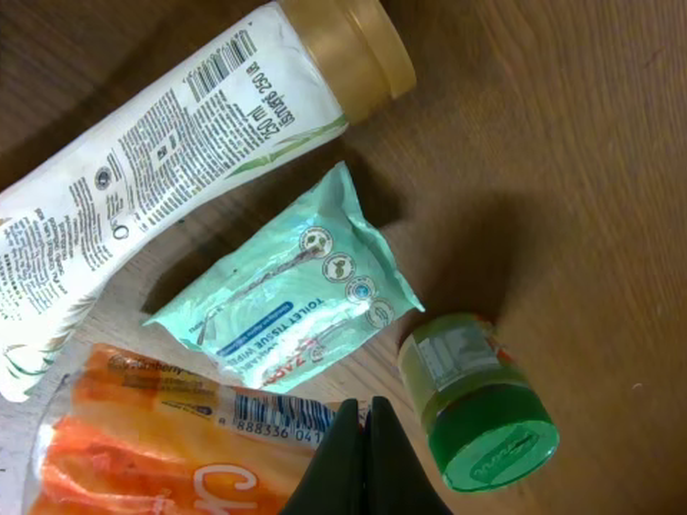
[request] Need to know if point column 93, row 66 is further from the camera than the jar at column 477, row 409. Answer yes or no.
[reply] No
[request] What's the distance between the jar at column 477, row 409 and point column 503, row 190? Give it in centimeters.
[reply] ~11.5 cm
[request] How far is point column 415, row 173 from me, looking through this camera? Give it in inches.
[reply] ~8.9 in
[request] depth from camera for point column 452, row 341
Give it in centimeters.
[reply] ~26.5 cm
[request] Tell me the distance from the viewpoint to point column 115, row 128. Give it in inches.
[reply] ~6.6 in
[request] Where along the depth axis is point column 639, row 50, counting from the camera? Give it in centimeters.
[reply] ~21.2 cm
